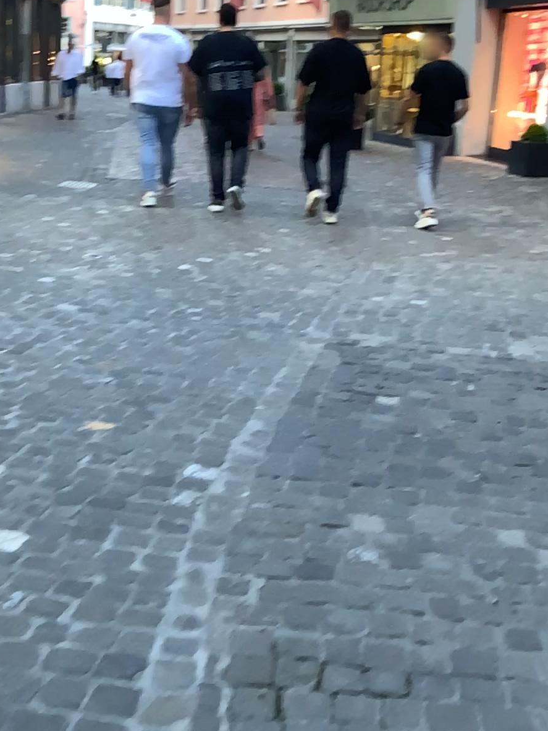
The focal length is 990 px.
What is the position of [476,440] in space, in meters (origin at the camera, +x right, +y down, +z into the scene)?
(0.72, 0.27, 3.55)

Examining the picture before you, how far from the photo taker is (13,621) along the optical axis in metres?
2.28

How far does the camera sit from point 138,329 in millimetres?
4704

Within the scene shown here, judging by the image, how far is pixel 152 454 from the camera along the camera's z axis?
3.28m

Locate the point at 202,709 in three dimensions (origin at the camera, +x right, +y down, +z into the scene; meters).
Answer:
(-0.14, 0.68, 2.04)

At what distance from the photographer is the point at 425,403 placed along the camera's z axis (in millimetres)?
3914

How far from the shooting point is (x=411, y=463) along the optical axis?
3.32 m

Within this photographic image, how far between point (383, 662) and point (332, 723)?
0.80ft

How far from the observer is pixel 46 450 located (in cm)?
323

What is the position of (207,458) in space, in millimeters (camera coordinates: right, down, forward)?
(-215, 303, 3277)

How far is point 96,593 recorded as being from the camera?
243cm

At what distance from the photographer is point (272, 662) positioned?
2.20 m

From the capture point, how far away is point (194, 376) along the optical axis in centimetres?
412
